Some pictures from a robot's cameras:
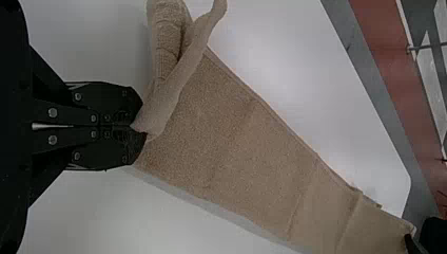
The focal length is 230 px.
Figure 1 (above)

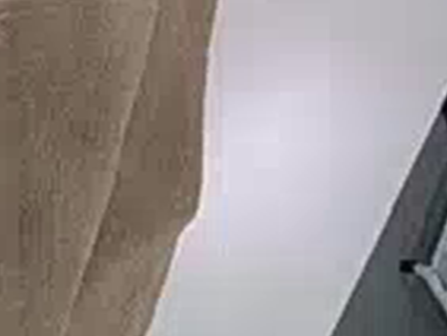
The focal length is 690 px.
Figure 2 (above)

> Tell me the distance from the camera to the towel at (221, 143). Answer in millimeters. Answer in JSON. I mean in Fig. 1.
{"result_mm": 327}
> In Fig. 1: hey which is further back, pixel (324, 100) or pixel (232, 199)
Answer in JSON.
{"result": "pixel (324, 100)"}
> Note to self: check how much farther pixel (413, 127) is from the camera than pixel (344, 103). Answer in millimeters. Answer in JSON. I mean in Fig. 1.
{"result_mm": 2701}
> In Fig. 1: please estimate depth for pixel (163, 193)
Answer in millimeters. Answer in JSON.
{"result_mm": 293}
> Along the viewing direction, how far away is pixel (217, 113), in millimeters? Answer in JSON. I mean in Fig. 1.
{"result_mm": 320}
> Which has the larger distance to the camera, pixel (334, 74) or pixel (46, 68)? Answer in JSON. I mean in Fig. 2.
{"result": "pixel (334, 74)"}
